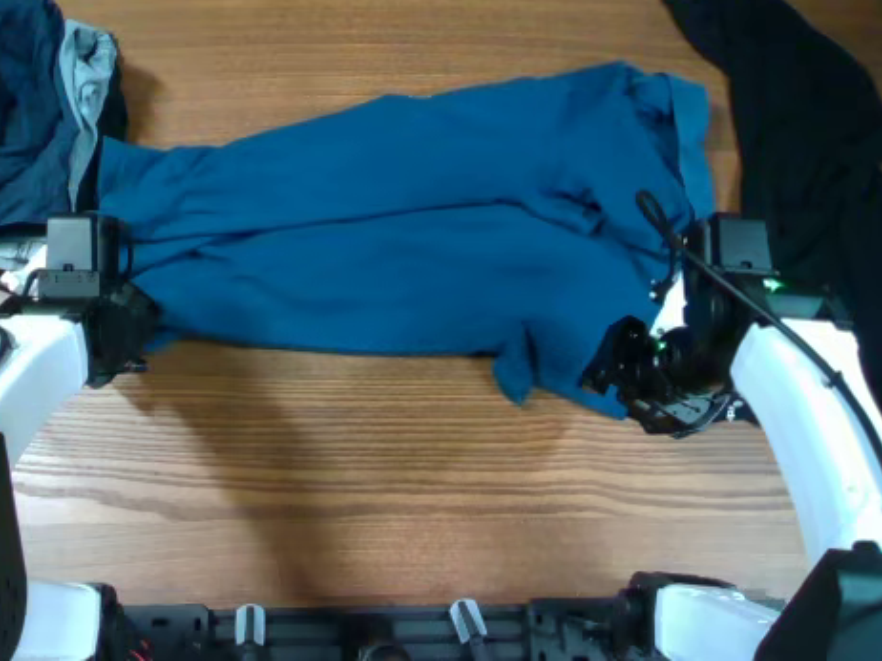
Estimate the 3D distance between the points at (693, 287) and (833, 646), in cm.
32.3
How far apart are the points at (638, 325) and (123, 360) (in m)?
0.473
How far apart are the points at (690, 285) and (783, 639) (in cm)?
30.2
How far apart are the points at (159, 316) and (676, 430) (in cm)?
48.2
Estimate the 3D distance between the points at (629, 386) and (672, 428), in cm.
6.3
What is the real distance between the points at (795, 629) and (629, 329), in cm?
34.1
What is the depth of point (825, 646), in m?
0.420
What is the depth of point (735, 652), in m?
0.557
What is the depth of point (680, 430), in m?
0.762
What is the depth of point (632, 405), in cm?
75.6
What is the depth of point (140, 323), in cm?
83.2
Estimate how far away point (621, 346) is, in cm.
74.9
